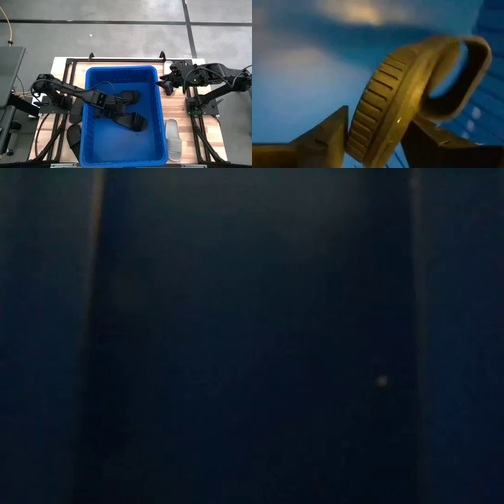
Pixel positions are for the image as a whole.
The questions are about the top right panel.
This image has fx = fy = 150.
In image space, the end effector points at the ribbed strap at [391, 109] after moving up.
